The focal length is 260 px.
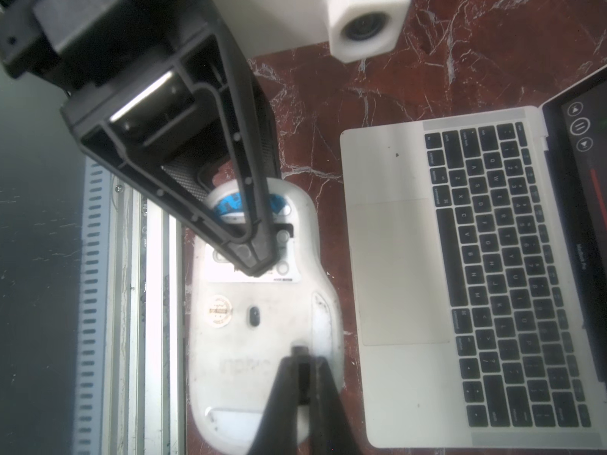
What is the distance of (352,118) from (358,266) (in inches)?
6.54

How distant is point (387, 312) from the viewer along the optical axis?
0.863 feet

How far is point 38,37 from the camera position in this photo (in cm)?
7.5

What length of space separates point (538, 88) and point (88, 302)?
0.575 meters

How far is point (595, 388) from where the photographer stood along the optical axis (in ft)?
0.761

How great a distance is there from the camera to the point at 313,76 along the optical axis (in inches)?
12.76

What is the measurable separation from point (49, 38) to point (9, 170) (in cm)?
43.7

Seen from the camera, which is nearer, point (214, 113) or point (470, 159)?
point (214, 113)

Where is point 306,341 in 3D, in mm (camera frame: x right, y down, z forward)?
(1, 41, 100)

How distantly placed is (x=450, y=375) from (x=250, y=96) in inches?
11.14

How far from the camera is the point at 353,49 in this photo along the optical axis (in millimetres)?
120

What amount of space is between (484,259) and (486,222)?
0.117ft

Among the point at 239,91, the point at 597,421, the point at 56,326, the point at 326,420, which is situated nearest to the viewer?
the point at 326,420

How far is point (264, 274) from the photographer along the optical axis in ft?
0.344

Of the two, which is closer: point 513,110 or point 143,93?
point 143,93

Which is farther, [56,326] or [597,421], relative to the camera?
[56,326]

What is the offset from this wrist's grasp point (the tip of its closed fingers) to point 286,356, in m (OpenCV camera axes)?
(-0.006, -0.003, 0.004)

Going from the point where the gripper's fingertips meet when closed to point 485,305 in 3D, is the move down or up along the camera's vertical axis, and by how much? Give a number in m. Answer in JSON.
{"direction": "down", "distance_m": 0.021}

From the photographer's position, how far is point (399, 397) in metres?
0.249

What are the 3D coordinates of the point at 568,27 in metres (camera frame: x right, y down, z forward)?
(0.304, -0.214, 0.293)

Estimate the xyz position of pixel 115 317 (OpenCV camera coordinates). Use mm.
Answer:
(-224, 100, 303)

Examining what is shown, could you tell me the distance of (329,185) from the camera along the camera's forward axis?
30.0 centimetres

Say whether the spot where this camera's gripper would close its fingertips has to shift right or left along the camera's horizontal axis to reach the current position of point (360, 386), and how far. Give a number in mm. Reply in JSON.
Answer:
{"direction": "right", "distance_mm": 58}

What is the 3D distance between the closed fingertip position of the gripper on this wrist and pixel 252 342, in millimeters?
22

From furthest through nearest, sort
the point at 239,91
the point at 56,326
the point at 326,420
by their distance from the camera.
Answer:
1. the point at 56,326
2. the point at 239,91
3. the point at 326,420

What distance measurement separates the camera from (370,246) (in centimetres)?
27.5

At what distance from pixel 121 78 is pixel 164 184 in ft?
0.115
